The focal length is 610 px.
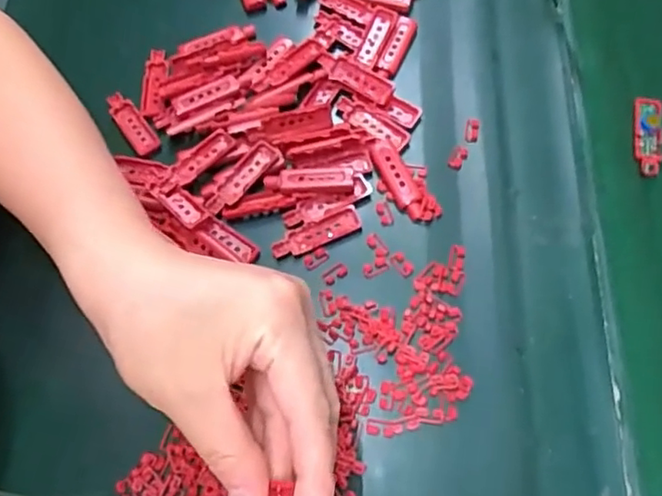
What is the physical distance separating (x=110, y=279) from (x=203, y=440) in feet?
0.235

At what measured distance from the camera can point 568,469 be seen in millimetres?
301

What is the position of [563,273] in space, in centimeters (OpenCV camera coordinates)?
(13.3, 1.5, 34.7)

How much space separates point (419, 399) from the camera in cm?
31.9

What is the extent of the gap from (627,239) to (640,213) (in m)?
0.020

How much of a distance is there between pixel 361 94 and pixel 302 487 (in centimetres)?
26.0

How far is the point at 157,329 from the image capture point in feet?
0.744

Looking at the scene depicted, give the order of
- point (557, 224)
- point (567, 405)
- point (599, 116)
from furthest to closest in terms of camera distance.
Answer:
point (599, 116), point (557, 224), point (567, 405)

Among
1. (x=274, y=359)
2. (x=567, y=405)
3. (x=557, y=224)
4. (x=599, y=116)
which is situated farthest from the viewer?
(x=599, y=116)

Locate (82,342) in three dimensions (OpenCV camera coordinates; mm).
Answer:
(-139, 53, 340)

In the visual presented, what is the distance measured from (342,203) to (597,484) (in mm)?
201

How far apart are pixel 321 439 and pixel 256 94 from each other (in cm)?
25.0

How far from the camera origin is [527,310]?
338mm

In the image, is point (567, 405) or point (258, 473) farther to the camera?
point (567, 405)

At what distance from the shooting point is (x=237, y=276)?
227mm

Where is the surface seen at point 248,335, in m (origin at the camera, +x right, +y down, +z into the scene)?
(-0.029, 0.031, 0.216)

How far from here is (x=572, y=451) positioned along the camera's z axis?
304mm

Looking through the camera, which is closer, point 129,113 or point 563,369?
point 563,369

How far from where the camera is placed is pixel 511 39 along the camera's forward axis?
0.410m

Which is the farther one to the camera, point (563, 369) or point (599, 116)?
point (599, 116)

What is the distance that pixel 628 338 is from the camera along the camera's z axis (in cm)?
34.2

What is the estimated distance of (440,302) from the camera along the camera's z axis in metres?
0.338

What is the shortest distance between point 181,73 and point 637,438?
352 mm
